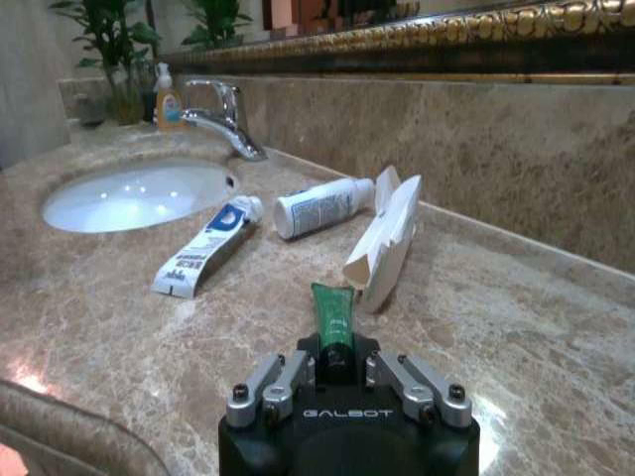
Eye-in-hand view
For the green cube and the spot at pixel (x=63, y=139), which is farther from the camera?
This photo doesn't show any green cube.

